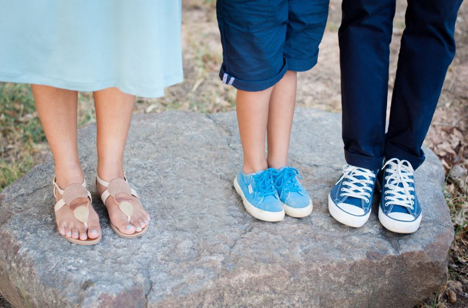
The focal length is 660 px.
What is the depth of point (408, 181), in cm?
167.2
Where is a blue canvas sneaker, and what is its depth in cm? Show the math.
Pixel: (398, 198)
Endpoints: (394, 158), (403, 232)
Apparent size = √((403 - 394)² + (232 - 158)²) = 75 px
Real size ≈ 18.6 cm
Distance = focal length · real size / apparent size = 660 · 18.6 / 75 = 163.7 cm
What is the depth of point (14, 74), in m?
1.391
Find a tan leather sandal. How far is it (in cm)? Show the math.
Pixel: (76, 206)
Endpoints: (54, 176), (89, 244)
Apparent size = √((89 - 54)² + (244 - 176)²) = 76 px
Real size ≈ 17.9 cm
Distance = focal length · real size / apparent size = 660 · 17.9 / 76 = 155.4 cm
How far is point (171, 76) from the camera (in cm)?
147.5
